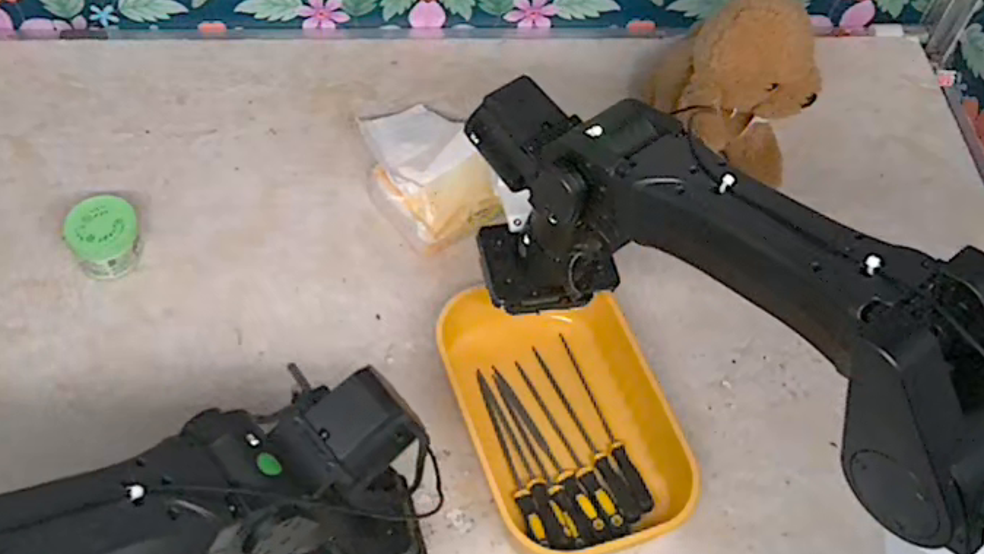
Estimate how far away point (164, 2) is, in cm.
122.9
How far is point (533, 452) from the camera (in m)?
0.911
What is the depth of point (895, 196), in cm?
110.3
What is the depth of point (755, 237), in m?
0.584
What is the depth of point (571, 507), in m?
0.878
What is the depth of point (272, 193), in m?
1.093
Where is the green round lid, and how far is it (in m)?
(102, 231), 1.005 m
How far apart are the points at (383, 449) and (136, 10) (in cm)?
72.6
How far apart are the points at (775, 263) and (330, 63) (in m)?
0.710
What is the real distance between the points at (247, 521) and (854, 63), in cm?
93.7
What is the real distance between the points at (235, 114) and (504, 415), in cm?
44.1
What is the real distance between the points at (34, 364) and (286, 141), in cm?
34.0
